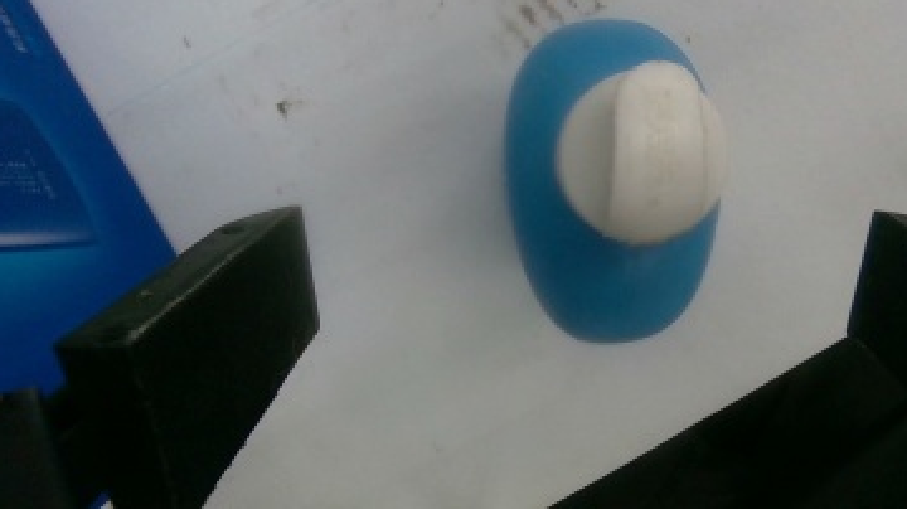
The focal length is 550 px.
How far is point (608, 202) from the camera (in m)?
0.10
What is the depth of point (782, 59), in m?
0.29
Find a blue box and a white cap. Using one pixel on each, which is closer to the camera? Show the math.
Blue box: at (79, 240), depth ≈ 22.4 cm
White cap: at (643, 139), depth ≈ 9.4 cm
Compare the depths: 9.4 < 22.4
Closer to the camera: white cap
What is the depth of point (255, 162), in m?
0.28
